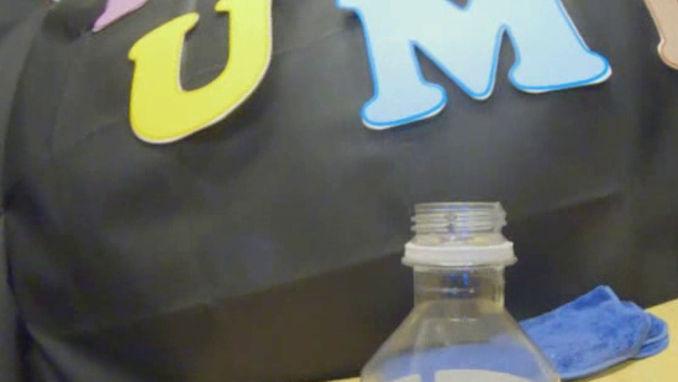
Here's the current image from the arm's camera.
farther target (the point at (424, 320), the point at (266, 124)) ... the point at (266, 124)
farther target (the point at (316, 288), the point at (545, 341)) ... the point at (316, 288)
estimated depth of the point at (587, 309) ... 42.2 centimeters
